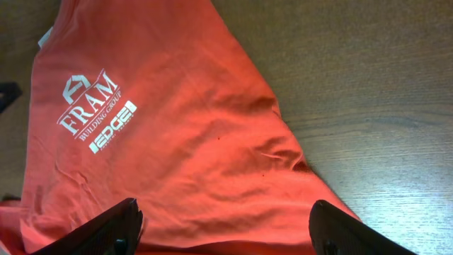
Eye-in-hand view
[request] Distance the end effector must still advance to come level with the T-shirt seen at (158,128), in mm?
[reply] roughly 193 mm
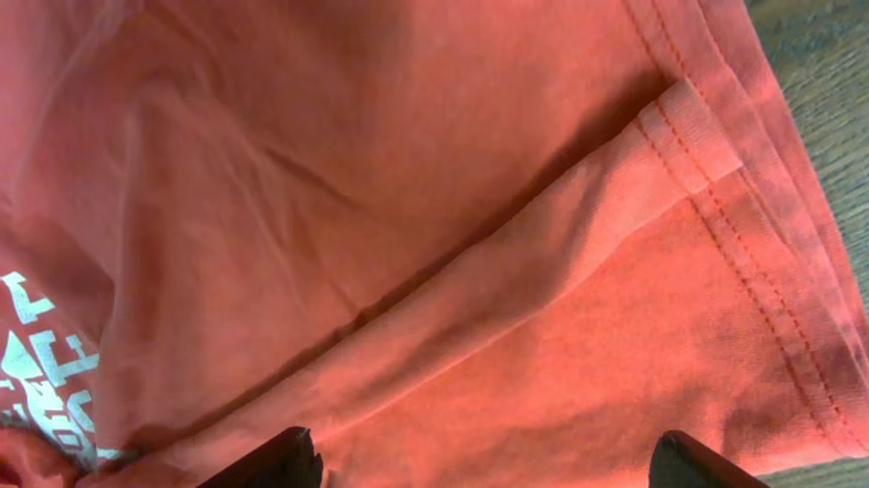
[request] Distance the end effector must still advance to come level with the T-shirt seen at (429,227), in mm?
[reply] roughly 94 mm
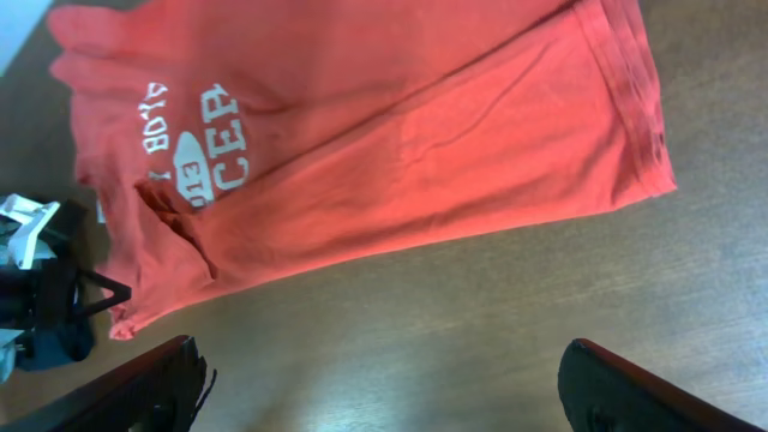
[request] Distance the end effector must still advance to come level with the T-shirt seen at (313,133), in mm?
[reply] roughly 297 mm
